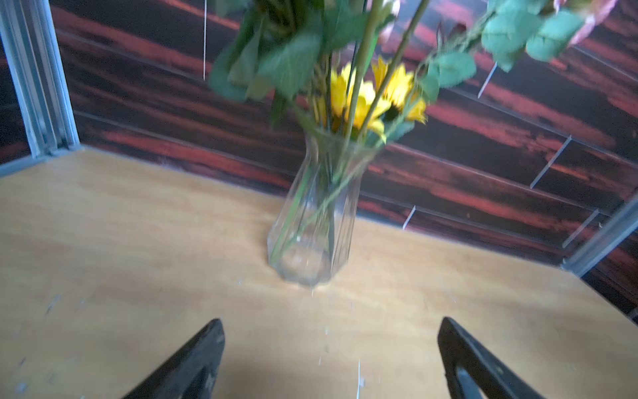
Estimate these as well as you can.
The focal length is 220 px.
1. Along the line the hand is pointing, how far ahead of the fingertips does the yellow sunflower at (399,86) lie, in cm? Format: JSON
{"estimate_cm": 17.8}
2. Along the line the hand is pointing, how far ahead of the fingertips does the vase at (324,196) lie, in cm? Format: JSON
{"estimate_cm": 14.9}
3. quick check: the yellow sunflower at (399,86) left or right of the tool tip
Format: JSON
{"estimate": "right"}
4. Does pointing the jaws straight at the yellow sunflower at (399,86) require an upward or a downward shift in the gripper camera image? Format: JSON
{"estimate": "up"}
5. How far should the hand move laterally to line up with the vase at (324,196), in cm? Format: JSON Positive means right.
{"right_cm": -0.2}
